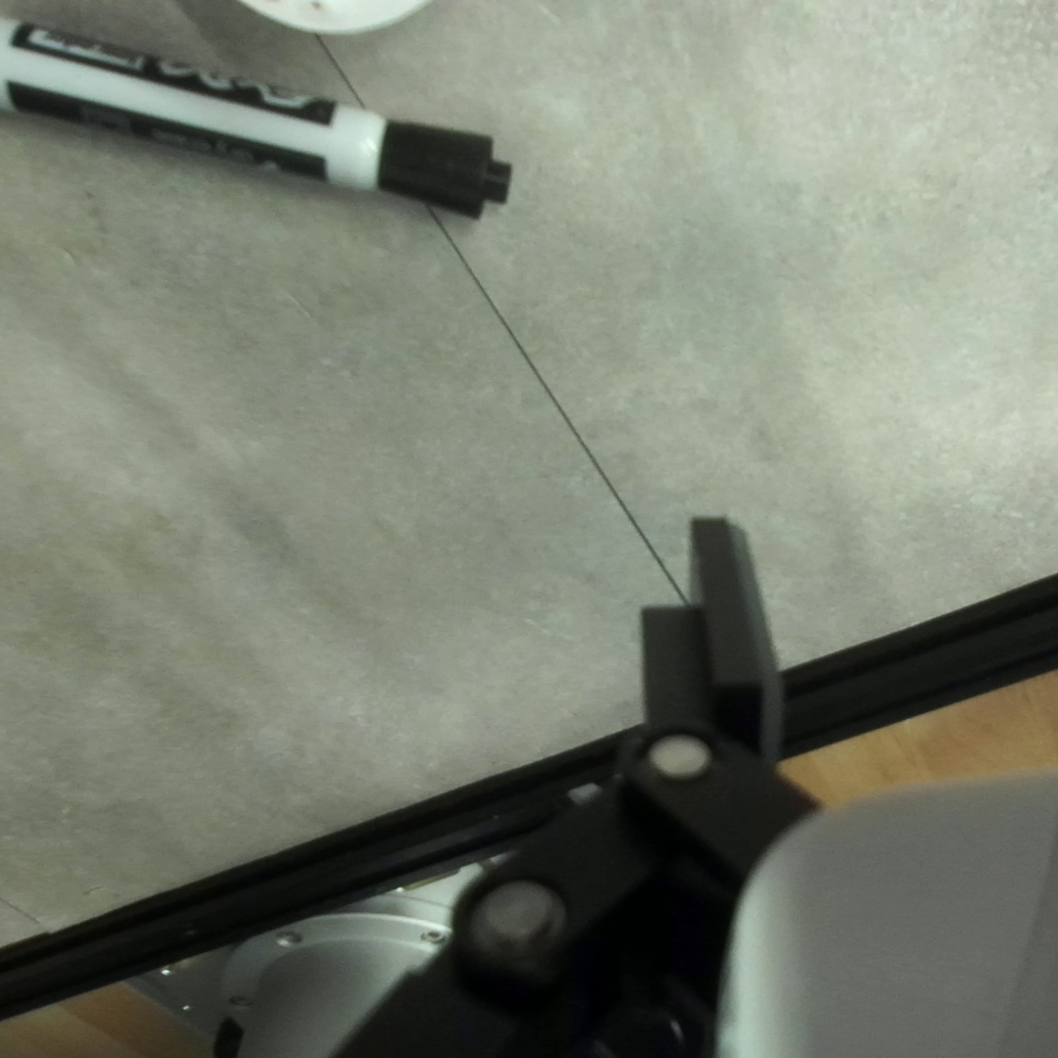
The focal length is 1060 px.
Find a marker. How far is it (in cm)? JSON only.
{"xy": [176, 104], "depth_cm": 20.7}
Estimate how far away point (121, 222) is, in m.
0.23
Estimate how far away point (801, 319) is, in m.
0.26
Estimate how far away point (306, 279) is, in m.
0.24
